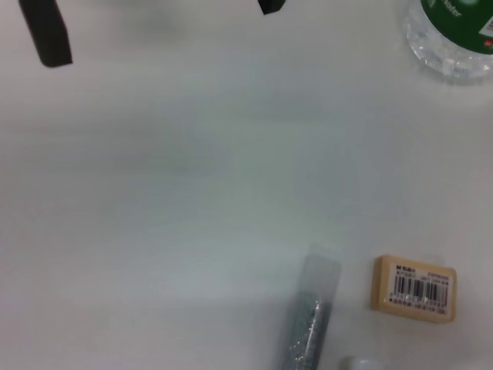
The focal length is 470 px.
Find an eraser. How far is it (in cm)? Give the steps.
Position in the image: (414, 286)
Endpoints: (373, 281), (455, 297)
Size in the image = √((455 - 373)² + (297 - 281)²) = 84 px
Physical size ≈ 3.2 cm
Depth = focal length × physical size / size in the image = 470 × 3.2 / 84 = 17.9 cm
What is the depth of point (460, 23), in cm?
19.7
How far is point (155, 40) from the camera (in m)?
0.228
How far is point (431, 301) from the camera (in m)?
0.186
